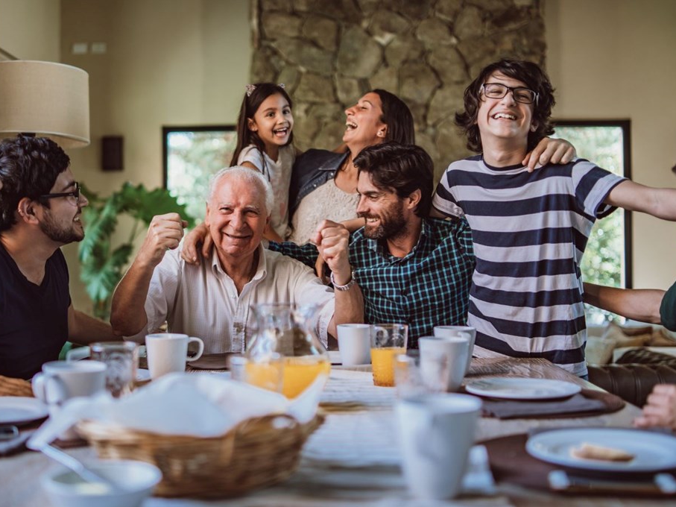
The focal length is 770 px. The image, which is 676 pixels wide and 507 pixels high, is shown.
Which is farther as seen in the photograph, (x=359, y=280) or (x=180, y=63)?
(x=180, y=63)

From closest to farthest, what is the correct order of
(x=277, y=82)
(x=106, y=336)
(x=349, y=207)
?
(x=106, y=336)
(x=349, y=207)
(x=277, y=82)

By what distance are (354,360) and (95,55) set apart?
5280mm

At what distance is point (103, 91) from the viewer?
6.14 metres

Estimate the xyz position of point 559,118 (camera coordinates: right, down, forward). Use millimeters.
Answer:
(1759, -1077, 6200)

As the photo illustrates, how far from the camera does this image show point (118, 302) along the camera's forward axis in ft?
6.90

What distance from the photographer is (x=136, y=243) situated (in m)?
6.10

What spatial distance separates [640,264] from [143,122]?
4136mm

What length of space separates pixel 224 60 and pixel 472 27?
6.45 feet

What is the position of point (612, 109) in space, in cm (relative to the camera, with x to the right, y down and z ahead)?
(217, -115, 621)

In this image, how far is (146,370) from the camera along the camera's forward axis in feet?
4.95

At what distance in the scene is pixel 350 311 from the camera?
2.09 metres

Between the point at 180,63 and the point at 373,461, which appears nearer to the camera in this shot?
the point at 373,461

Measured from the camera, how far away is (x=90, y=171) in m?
6.14

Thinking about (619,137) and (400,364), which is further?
(619,137)

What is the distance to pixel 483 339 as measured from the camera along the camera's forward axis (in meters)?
2.09

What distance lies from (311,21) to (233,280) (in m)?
4.09

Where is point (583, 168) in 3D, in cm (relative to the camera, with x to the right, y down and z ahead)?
(63, -22, 201)

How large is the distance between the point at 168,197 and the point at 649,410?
453 cm

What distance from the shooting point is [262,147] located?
125 inches

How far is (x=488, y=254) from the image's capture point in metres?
2.09

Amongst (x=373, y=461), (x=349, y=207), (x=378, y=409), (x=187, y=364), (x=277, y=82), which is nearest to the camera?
(x=373, y=461)

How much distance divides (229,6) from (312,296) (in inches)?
174
